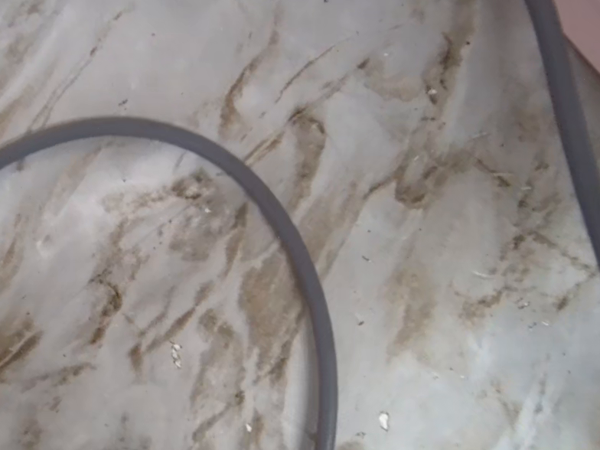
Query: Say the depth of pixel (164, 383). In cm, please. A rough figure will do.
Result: Estimated at 14 cm.
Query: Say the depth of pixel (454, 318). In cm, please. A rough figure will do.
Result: Estimated at 16 cm.
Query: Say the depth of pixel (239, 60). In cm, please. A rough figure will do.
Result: Estimated at 16 cm.
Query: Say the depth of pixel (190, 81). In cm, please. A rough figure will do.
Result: Estimated at 16 cm.
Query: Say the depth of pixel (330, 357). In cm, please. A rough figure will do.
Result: Estimated at 15 cm.
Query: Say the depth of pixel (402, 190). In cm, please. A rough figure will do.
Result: Estimated at 16 cm.
